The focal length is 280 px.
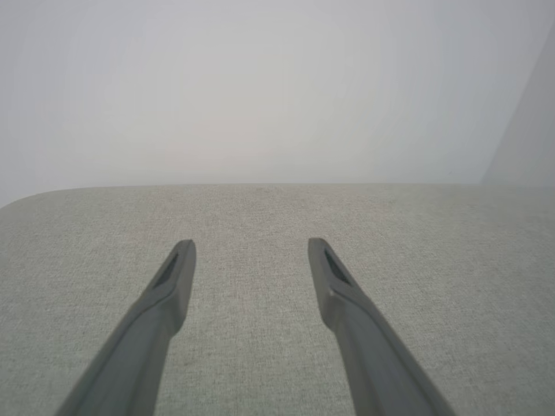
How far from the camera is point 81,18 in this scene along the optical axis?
0.436 metres

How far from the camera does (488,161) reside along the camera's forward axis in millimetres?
749

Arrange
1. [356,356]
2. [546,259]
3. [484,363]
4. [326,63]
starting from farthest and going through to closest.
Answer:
[326,63] > [546,259] > [484,363] > [356,356]

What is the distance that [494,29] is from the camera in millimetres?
581

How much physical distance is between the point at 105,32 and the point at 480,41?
2.415ft

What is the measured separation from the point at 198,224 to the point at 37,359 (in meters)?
0.192

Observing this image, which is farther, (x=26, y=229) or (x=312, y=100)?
(x=312, y=100)

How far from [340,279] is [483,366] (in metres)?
0.208

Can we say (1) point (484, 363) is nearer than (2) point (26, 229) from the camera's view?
Yes

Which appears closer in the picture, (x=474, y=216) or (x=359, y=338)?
(x=359, y=338)

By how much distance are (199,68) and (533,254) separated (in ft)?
1.870

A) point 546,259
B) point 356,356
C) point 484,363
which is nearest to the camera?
point 356,356

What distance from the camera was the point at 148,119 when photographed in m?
0.543

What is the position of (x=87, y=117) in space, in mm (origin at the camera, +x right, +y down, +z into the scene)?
(-372, -179, 518)

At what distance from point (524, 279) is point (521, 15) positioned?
0.609m

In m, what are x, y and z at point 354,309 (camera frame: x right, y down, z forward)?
(0.020, 0.026, 0.074)

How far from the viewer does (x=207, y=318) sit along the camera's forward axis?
22.9 centimetres

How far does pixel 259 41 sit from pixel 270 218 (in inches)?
14.07

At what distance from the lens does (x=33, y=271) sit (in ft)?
0.859

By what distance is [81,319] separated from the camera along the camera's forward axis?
21.9 centimetres

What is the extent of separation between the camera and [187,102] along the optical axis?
541 millimetres

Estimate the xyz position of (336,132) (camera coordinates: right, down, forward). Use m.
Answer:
(0.129, -0.169, 0.630)

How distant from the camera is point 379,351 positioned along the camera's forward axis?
0.210ft
